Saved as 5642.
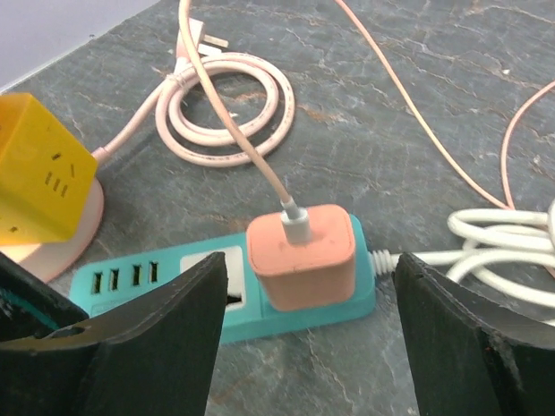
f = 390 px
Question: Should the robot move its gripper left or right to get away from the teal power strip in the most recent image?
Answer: right

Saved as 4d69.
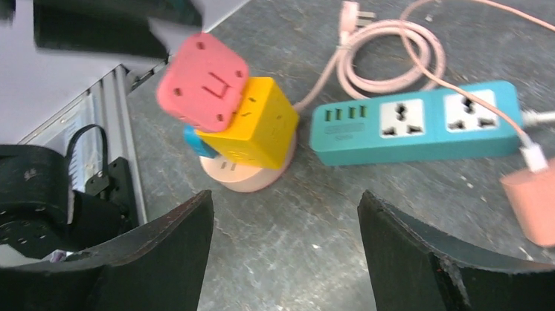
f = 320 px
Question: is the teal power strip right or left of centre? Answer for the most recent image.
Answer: right

